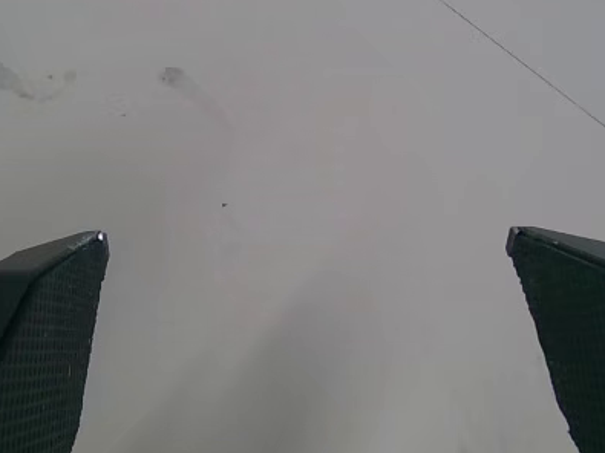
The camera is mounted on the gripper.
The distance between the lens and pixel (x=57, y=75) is 16.5 centimeters.
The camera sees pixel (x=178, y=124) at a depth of 17.4 centimeters.
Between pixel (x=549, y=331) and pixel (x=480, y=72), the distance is 18.6 centimeters.
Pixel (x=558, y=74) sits 28.3 centimeters from the camera.
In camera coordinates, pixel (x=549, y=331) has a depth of 9.5 centimeters.
